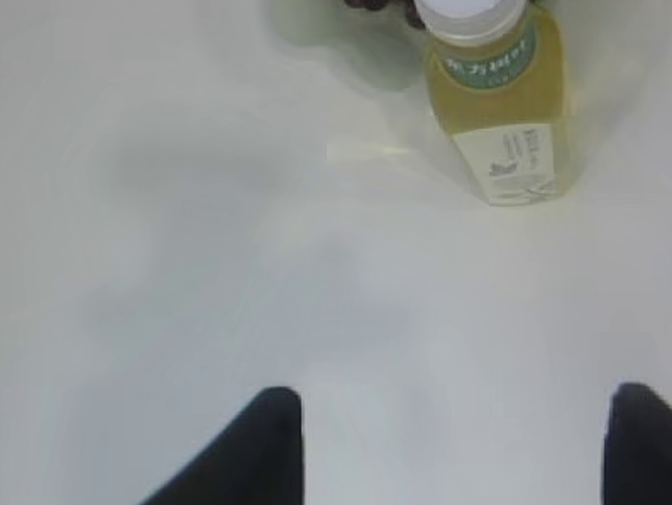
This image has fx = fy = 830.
Distance from the fingertips to the bottle near (493, 65): 22.4 centimeters.
